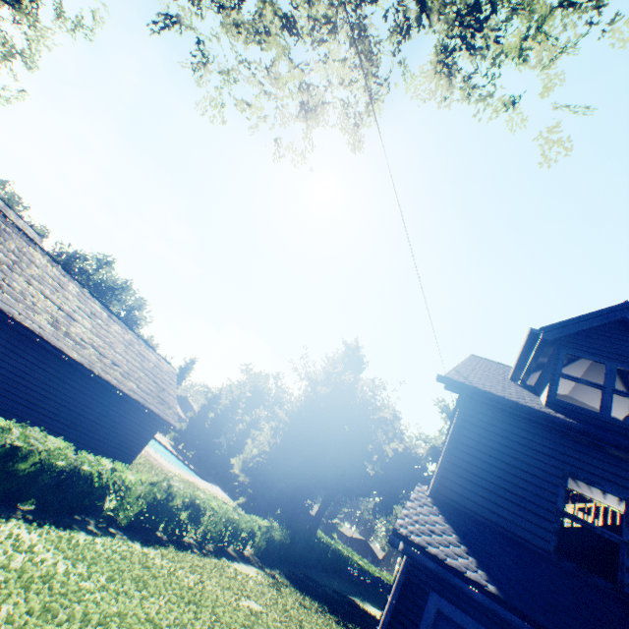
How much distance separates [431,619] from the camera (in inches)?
207

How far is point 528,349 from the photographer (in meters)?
8.06

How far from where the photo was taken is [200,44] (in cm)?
686

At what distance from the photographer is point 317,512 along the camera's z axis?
181 ft

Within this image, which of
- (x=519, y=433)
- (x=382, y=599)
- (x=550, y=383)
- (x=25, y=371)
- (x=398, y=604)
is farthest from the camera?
(x=382, y=599)

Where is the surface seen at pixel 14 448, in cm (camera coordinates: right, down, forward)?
(-726, 325, 761)

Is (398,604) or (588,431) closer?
(398,604)

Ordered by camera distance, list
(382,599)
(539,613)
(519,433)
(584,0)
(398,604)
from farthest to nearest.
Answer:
(382,599) → (584,0) → (519,433) → (398,604) → (539,613)

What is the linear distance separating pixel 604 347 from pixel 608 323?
0.76 metres

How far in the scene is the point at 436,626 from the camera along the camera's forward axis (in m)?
5.23

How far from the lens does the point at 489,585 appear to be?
4.51 metres

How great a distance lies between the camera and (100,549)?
8164 mm

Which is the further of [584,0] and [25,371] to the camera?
[25,371]

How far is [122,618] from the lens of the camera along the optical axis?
5852mm

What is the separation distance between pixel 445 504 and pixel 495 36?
8.98 metres

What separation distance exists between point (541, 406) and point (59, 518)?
12.7m

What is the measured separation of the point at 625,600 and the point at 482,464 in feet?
8.21

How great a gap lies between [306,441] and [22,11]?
37863 millimetres

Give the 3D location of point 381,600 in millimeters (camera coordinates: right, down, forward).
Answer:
(7787, 33135, 36375)

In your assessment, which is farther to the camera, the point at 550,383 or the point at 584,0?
the point at 584,0

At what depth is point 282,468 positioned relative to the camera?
33562 mm

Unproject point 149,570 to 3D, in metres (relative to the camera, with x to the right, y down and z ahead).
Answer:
(-4.54, 7.05, 8.66)

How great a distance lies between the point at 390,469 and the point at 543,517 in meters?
53.4
